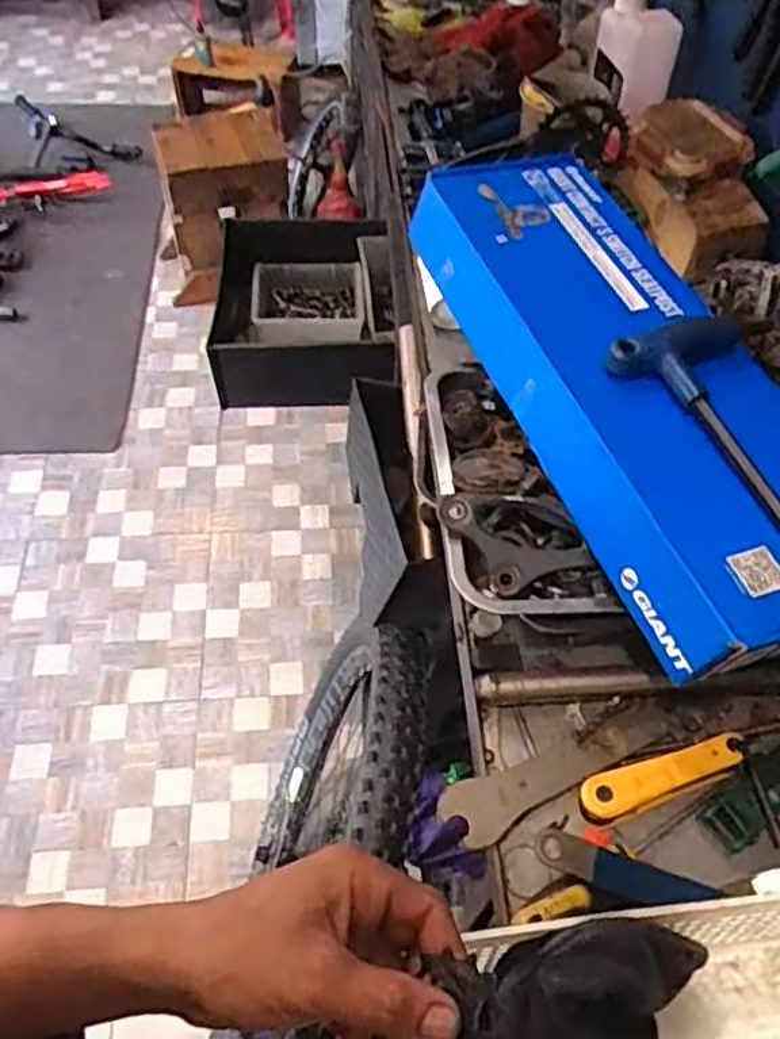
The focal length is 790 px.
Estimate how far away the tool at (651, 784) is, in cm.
58.2
